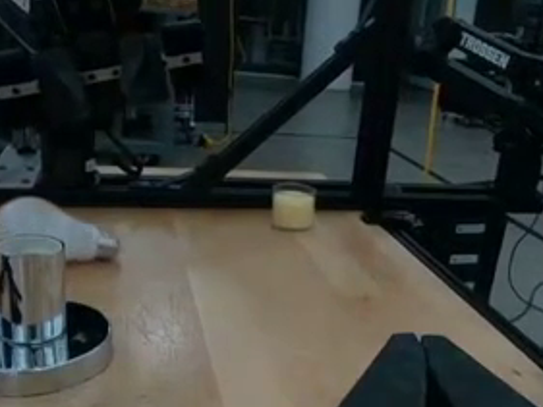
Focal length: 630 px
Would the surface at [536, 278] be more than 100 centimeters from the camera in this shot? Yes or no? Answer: yes
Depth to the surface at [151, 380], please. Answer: 41.8 centimeters from the camera.
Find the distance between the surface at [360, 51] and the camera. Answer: About 77.0 centimeters.
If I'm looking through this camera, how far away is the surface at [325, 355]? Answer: The surface at [325, 355] sits about 46.0 centimeters away.
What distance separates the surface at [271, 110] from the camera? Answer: Somewhere near 78.6 centimeters.
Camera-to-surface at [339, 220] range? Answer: Estimated at 76.5 centimeters.
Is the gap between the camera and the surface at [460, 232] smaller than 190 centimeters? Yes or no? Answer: yes
